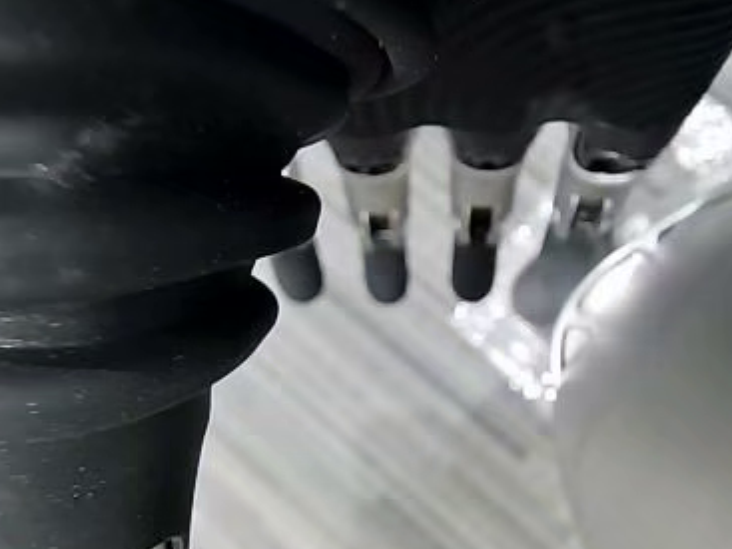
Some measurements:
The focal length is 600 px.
Question: What's the depth of the point at 509,532 in this frame?
(1) 29 cm
(2) 55 cm
Answer: 2

Question: How distant is the point at 667,50 from the point at 100,450?
(1) 3 cm
(2) 8 cm
(3) 13 cm
(4) 5 cm
Answer: 2

Question: Which one's nearer, the point at 250,396 or the point at 537,0?
(1) the point at 537,0
(2) the point at 250,396
Answer: 1

Question: Kindly provide the distance between the point at 302,444 and the point at 537,0.
(1) 58 cm
(2) 40 cm
Answer: 1

